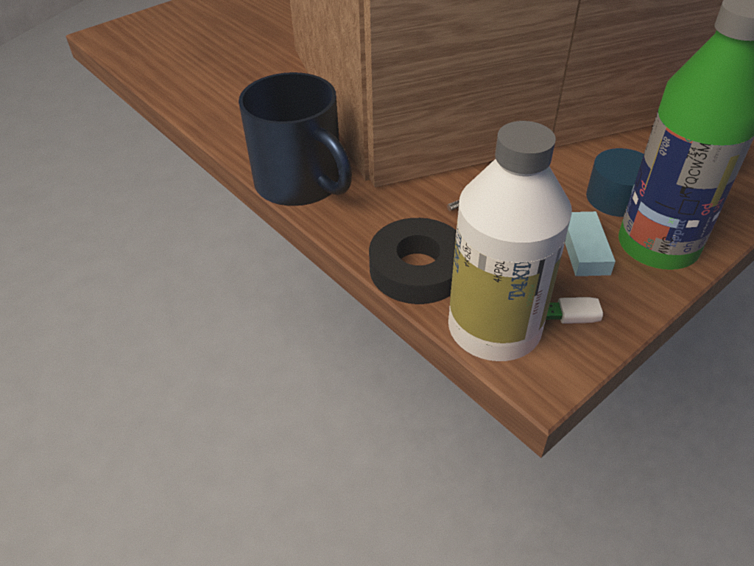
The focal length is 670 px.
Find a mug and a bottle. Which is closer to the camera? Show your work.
Mug: pixel (297, 145), depth ~ 51.1 cm
Bottle: pixel (509, 247), depth ~ 36.7 cm
Compare the depths: 36.7 < 51.1
Closer to the camera: bottle
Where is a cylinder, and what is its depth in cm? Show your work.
Location: (613, 180)
Endpoints: (601, 211), (622, 148)
Apparent size = sqrt((622 - 601)**2 + (211 - 148)**2) = 66 px
Physical size ~ 5.5 cm
Distance from the camera = focal length * physical size / apparent size = 670 * 5.5 / 66 = 55.8 cm
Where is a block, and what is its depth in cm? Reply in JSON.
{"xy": [588, 245], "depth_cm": 49.3}
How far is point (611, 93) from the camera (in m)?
0.577
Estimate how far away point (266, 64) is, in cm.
71.8
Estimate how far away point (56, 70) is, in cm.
246.6
